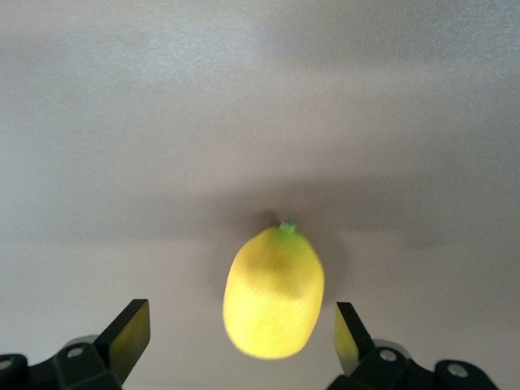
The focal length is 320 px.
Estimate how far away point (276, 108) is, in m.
0.186
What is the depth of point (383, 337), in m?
0.255
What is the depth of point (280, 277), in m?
0.180
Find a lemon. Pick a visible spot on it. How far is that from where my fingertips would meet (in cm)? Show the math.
Where the fingertips would meet: pixel (242, 317), depth ≈ 16.4 cm
Lemon: pixel (275, 294), depth ≈ 17.9 cm
Forward = object depth − fingertip depth = 17.9 − 16.4 = 1.5 cm
Right of the fingertips ≈ 1.7 cm
Down from the fingertips ≈ -0.8 cm
Distance = √(forward² + right² + down²) = √(1.5² + 1.7² + (-0.8)²) = 2.4 cm
